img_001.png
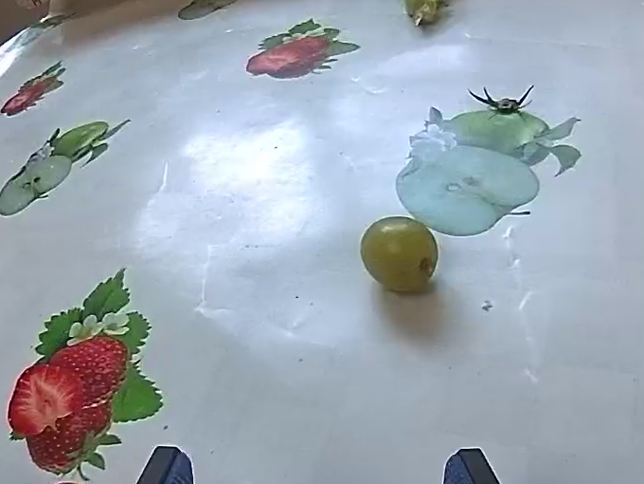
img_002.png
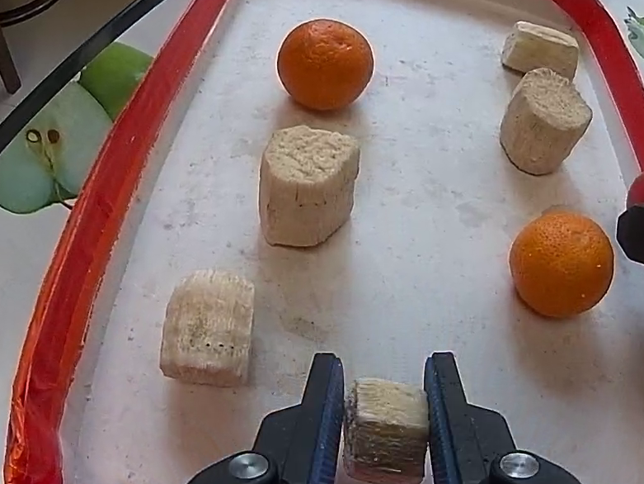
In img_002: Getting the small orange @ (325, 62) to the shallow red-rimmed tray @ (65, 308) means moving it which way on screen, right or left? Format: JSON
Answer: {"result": "left"}
